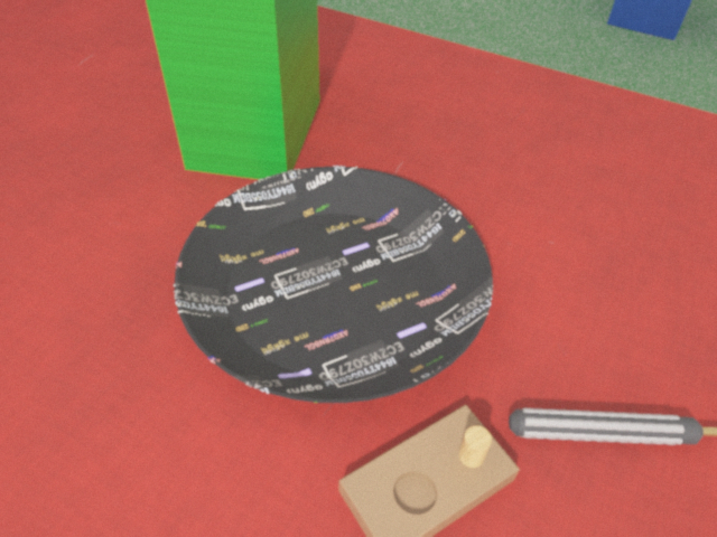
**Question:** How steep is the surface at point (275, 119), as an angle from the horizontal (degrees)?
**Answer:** 90

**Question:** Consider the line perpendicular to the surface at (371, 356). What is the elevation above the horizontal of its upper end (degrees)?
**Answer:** 90

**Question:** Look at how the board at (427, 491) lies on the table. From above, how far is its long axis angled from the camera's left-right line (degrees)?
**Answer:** 32

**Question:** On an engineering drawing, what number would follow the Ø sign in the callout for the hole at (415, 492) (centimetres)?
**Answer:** 1.7

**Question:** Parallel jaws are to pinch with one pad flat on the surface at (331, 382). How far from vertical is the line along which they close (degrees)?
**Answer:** 35

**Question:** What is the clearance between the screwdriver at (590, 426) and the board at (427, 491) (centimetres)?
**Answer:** 1.1

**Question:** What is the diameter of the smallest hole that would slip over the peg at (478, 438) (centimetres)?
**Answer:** 1.0

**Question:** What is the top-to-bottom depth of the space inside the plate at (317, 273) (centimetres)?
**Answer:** 1.7

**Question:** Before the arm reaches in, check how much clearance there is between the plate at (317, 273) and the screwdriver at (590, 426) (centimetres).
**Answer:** 3.2

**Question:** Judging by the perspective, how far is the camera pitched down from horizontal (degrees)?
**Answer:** 48

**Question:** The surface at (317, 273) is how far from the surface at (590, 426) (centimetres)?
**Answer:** 14.7

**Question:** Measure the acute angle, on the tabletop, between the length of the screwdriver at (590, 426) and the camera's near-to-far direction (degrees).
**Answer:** 90

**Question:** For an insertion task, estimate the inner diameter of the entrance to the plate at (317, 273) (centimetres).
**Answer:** 15.0

